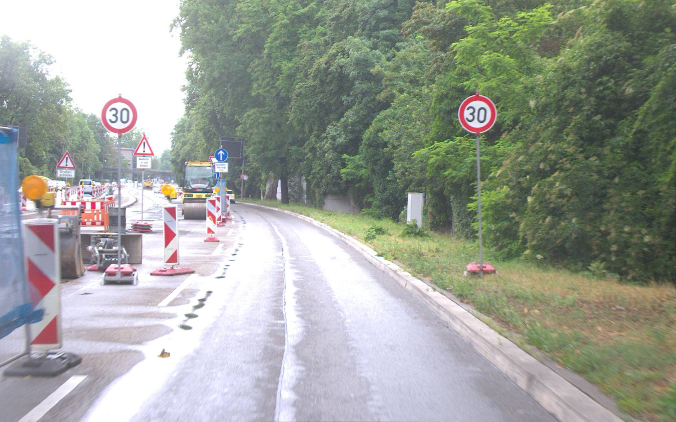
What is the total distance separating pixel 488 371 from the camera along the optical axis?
10367 millimetres

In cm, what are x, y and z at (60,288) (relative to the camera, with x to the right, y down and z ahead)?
(-231, 68, 1010)

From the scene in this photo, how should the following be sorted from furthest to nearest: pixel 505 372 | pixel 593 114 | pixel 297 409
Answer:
1. pixel 593 114
2. pixel 505 372
3. pixel 297 409

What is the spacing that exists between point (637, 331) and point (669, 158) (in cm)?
1073

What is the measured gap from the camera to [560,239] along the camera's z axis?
2232 centimetres

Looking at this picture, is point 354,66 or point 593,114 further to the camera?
point 354,66

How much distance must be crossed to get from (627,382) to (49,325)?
4728 mm

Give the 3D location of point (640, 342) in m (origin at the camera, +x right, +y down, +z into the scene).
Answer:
(2.72, 1.21, 10.77)

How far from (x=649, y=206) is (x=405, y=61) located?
3664cm

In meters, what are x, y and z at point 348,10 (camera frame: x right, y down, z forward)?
(0.72, -11.37, 70.28)

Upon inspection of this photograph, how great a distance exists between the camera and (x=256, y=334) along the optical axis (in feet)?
41.7

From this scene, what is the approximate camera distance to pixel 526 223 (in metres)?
24.0

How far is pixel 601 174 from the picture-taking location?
22.1m

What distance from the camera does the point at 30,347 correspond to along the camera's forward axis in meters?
9.84

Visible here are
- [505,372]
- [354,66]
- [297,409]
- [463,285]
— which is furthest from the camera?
[354,66]

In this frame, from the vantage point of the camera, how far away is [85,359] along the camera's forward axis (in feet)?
34.0

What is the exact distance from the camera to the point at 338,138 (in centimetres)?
6595

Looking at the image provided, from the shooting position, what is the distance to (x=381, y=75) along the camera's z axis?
68.5 meters

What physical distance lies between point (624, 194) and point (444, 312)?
768 centimetres

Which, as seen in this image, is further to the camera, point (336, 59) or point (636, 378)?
point (336, 59)

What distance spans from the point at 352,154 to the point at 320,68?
685cm

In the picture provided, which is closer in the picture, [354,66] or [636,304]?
[636,304]

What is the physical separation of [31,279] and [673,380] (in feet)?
16.9
